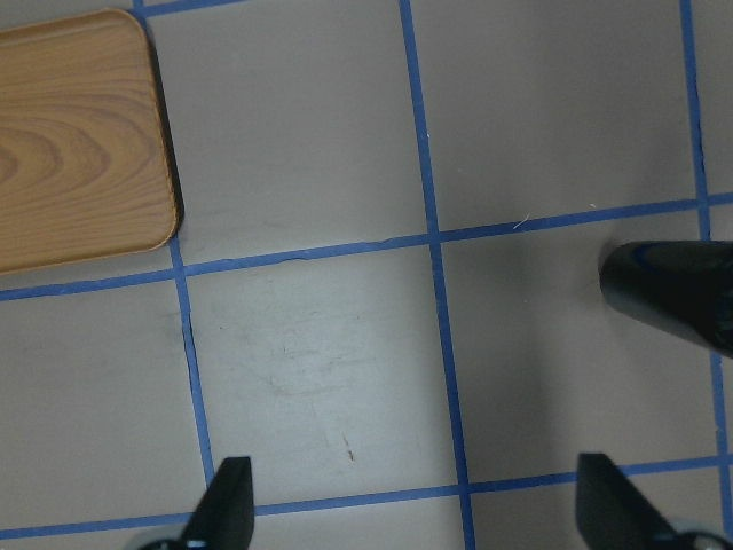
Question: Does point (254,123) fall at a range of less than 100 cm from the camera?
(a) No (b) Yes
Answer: b

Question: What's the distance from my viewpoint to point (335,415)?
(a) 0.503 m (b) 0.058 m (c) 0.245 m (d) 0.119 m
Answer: a

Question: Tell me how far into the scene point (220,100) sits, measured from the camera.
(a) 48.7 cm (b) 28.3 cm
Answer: a

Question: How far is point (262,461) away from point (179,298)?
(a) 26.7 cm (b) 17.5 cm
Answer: b

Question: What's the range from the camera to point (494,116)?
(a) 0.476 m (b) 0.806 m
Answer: a

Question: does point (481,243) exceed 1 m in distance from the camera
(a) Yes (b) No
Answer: b

